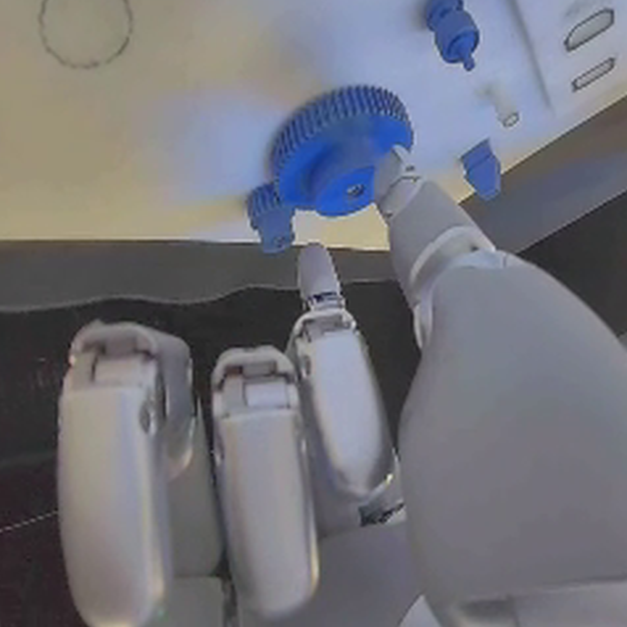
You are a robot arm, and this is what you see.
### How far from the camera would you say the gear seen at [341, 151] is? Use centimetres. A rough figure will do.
13

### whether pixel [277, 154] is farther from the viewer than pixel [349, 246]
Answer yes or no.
no

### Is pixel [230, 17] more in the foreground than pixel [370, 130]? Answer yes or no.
yes

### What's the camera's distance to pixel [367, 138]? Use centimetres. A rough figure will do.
13

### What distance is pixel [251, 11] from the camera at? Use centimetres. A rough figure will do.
9

